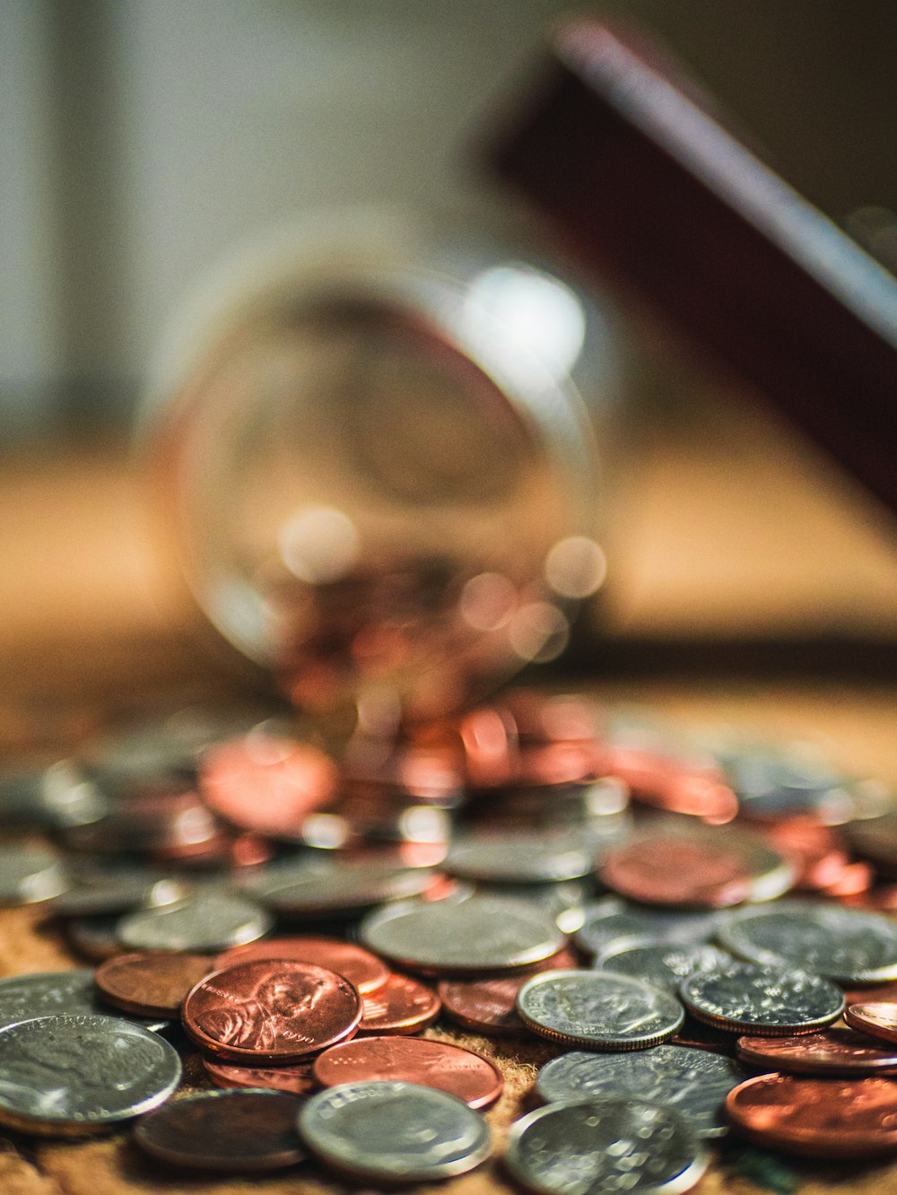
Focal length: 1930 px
Can you see whether the out-of-focus coin seen at (462, 936) or the coin seen at (648, 1082) is farther from the camera?
[1] the out-of-focus coin [2] the coin
=> 1
depth of the shiny copper coin seen at (413, 1066)
[1] 0.201 m [2] 0.349 m
=> 1
How long is the coin seen at (648, 1082), as best you can tell?
[1] 0.020 m [2] 0.044 m
=> 1
Could you tell me how far apart the shiny copper coin seen at (413, 1066) and the out-of-focus coin seen at (462, 936) really are?
[1] 0.050 m [2] 0.031 m
=> 2
